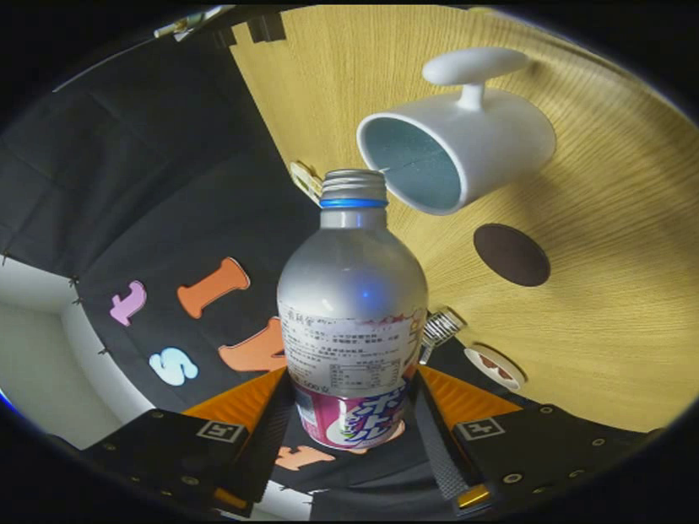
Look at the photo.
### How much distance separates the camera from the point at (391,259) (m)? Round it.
About 0.10 m

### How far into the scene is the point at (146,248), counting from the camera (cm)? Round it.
About 62 cm

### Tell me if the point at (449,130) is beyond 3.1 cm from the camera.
Yep

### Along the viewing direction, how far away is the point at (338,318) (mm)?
About 92 mm

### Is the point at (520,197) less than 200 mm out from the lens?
Yep

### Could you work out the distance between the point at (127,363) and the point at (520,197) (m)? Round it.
About 1.02 m

